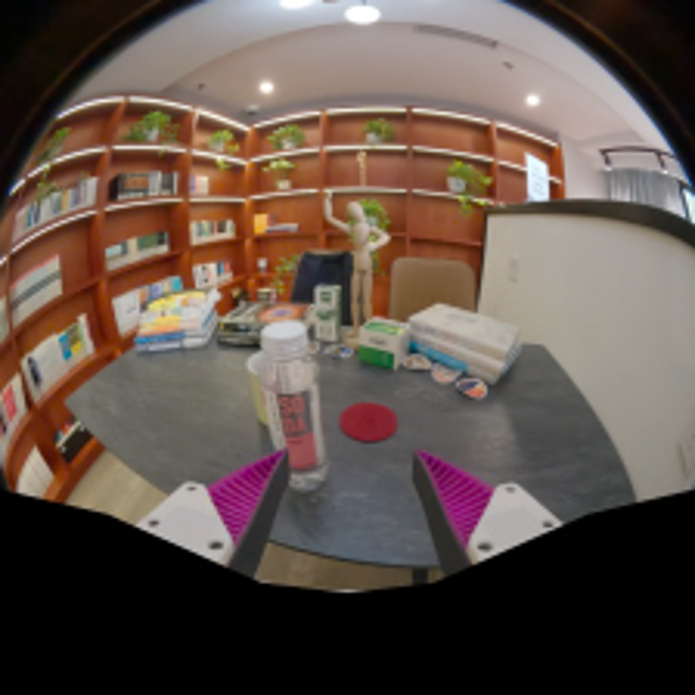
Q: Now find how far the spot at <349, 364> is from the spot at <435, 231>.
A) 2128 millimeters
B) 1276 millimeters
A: A
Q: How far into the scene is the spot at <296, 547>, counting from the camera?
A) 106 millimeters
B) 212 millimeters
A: B
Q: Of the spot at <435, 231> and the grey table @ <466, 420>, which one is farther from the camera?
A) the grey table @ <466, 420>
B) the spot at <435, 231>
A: B
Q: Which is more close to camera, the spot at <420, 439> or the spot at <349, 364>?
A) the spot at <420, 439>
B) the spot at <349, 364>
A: A
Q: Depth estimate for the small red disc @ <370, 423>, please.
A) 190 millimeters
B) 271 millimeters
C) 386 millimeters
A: C
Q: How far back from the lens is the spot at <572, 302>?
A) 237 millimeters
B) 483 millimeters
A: B
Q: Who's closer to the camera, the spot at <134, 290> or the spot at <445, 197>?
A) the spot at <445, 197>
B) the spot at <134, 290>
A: B
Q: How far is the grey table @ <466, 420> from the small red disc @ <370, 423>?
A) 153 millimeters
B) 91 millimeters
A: A
